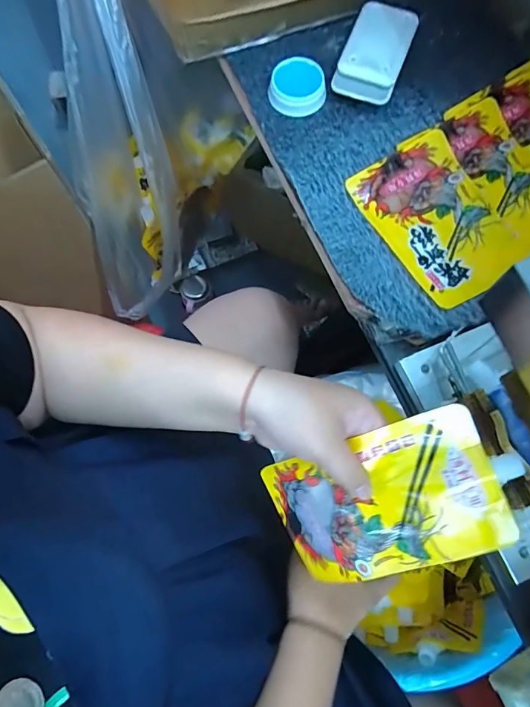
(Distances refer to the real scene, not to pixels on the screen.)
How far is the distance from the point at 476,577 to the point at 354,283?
0.427m

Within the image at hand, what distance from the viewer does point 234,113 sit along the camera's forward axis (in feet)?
3.078

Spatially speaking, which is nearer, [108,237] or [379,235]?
[379,235]

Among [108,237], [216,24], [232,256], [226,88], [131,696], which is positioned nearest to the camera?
[131,696]

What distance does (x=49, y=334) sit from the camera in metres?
0.360

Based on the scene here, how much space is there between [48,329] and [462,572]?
562 mm

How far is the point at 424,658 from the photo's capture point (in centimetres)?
43.5

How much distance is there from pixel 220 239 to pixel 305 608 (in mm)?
1002

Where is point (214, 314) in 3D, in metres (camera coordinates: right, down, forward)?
(-0.070, -0.048, 0.594)

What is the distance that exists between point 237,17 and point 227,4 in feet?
0.056

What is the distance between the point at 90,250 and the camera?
0.749 m

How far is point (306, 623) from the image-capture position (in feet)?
1.228

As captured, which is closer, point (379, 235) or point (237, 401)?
point (237, 401)

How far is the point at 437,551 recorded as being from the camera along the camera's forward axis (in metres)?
0.300

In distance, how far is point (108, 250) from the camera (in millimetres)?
800

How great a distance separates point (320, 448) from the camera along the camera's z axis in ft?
0.980

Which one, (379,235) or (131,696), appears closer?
(131,696)

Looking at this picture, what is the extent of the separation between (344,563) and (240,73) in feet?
1.759

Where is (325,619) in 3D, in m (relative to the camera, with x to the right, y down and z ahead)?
(0.060, 0.265, 0.376)

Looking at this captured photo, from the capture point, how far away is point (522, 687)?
26.7cm

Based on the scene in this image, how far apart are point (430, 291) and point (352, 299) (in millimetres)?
75

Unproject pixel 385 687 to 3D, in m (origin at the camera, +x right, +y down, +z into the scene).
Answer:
(0.137, 0.380, 0.420)

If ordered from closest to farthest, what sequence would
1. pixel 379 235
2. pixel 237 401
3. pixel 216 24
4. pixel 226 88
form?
1. pixel 237 401
2. pixel 379 235
3. pixel 216 24
4. pixel 226 88
